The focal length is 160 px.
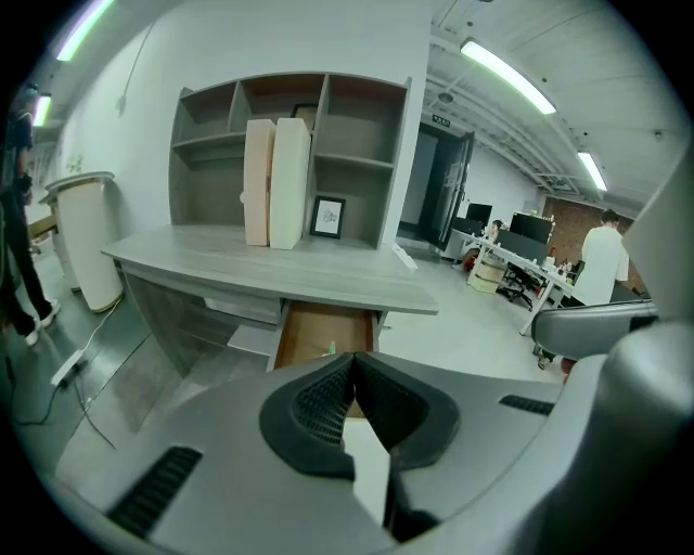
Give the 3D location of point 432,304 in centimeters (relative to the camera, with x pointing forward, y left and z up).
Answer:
(28.5, -15.9, -5.4)

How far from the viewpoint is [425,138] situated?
2.749 metres

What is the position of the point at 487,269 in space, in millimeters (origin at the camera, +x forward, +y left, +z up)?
(2083, -2160, 92)

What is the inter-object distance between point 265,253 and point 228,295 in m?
0.132

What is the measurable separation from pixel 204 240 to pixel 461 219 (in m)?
3.551

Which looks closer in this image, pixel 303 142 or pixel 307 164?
pixel 303 142

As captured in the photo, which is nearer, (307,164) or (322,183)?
(307,164)

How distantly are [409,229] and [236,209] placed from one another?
379.4 centimetres

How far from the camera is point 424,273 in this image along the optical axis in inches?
96.58

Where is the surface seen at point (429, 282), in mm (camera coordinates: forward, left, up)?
(2196, -1178, -101)

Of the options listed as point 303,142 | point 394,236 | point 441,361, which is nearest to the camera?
point 303,142

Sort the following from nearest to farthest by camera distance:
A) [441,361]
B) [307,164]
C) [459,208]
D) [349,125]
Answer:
[307,164], [349,125], [441,361], [459,208]

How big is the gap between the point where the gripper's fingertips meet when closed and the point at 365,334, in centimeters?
26.8

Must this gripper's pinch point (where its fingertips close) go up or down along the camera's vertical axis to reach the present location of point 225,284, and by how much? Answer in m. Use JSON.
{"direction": "up", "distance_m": 0.038}

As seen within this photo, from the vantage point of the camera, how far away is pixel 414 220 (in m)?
3.676

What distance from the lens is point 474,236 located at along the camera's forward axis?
2.331 metres

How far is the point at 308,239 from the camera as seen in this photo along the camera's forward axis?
538 mm

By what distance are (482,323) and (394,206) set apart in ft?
5.656

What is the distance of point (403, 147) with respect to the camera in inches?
19.86

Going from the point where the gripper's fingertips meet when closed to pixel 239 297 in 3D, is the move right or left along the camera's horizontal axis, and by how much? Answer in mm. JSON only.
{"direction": "left", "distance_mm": 236}

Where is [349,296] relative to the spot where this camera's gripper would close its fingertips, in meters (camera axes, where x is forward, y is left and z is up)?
(0.157, 0.004, 0.019)

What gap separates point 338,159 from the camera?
0.446 meters

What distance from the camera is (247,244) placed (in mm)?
405

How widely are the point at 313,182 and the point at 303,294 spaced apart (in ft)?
1.432

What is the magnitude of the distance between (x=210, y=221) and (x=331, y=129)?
2.067 feet

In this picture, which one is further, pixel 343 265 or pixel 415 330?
pixel 415 330

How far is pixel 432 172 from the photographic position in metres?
2.999
